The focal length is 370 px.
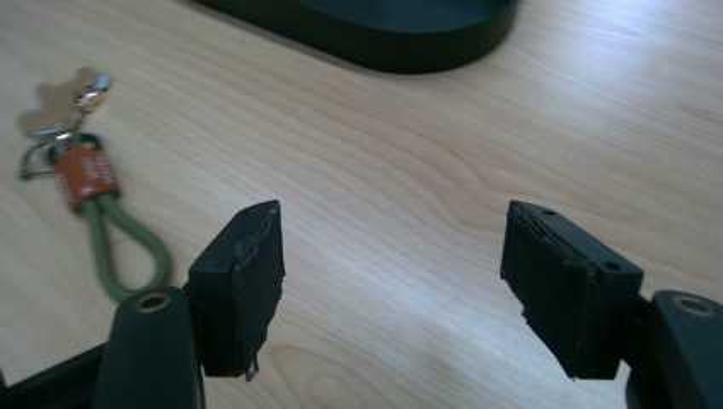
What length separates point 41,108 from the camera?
0.229 meters

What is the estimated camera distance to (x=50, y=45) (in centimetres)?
26.2

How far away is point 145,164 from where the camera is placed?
8.05 inches

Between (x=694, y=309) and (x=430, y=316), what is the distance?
4.04 inches

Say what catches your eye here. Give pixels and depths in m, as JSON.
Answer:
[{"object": "orange tag", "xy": [82, 176], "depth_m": 0.187}]

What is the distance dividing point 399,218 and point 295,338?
72mm

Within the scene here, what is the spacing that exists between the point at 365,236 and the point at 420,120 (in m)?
0.079

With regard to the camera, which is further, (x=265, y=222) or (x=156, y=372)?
(x=265, y=222)

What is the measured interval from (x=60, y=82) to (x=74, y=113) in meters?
0.041

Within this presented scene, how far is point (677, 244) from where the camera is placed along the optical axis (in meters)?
0.171

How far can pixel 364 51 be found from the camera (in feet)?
0.735

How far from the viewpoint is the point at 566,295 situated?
7.5cm

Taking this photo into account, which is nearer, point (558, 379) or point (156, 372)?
point (156, 372)

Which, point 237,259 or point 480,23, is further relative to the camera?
point 480,23

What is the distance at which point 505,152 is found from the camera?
19.8 centimetres

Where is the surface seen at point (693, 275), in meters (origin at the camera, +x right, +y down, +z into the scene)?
(0.149, 0.031, 0.164)

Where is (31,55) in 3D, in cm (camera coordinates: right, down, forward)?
(-22.9, -10.5, 25.7)

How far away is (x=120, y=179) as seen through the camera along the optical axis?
20.0 cm
